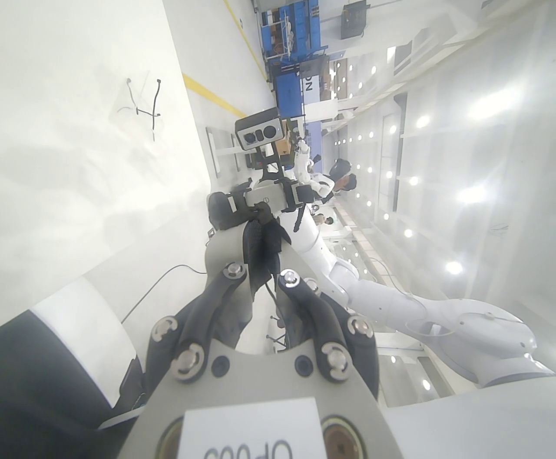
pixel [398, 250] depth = 5.89 meters
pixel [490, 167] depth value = 3.62 meters
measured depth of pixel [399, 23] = 4.36 meters
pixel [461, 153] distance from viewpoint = 4.07 meters
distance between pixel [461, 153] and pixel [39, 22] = 5.95 meters
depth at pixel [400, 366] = 4.54 meters
